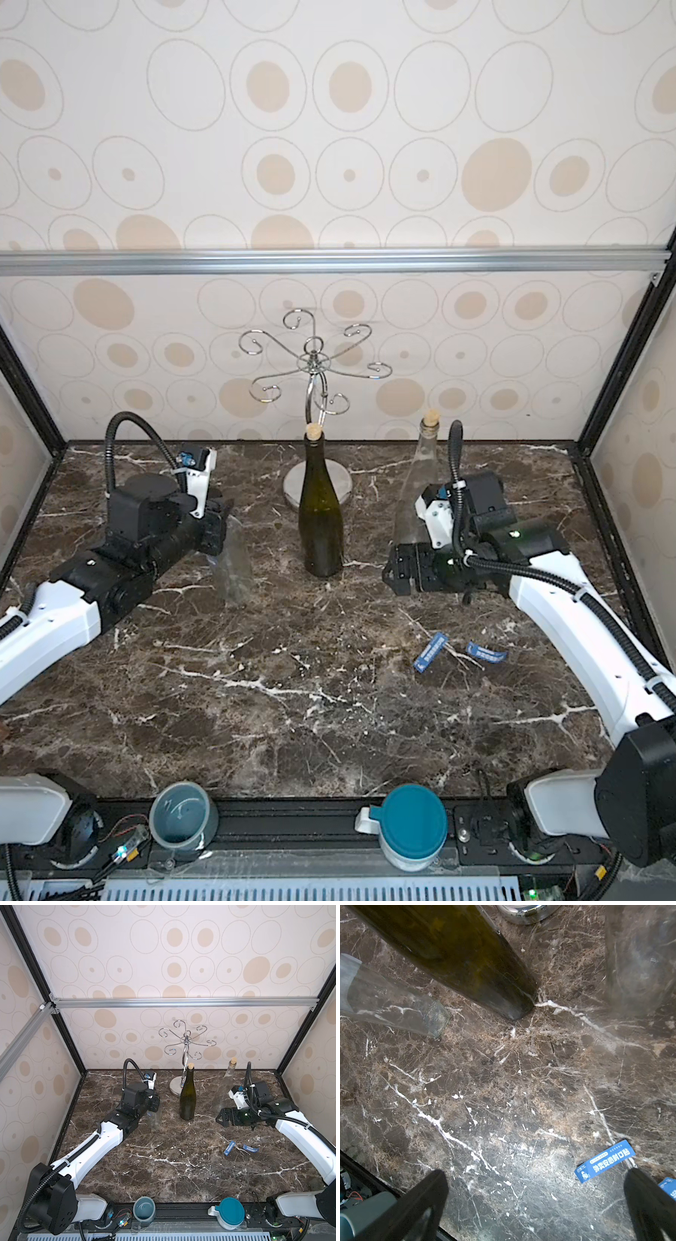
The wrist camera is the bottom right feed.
* **gripper tip distance to the label @ x=341, y=982:** 29.6 cm
